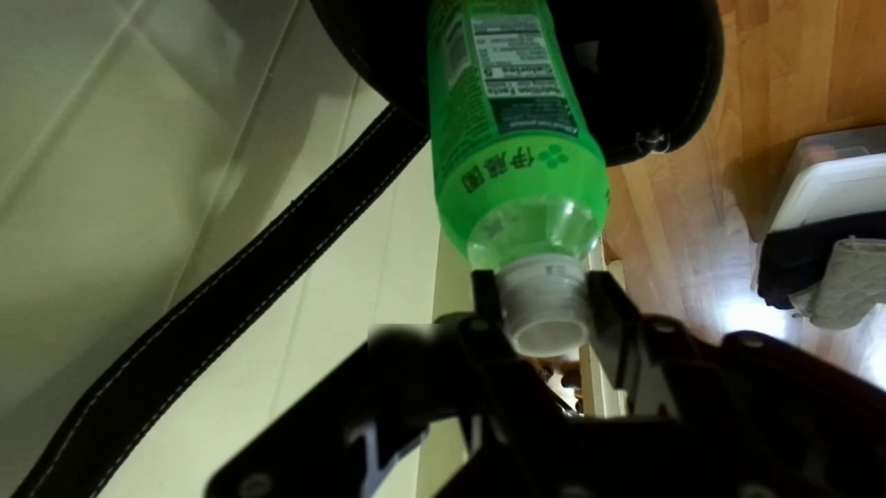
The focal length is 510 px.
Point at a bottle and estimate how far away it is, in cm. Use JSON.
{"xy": [521, 182], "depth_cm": 16.4}
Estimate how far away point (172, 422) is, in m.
0.264
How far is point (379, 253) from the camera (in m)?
0.470
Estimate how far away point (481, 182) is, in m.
0.169
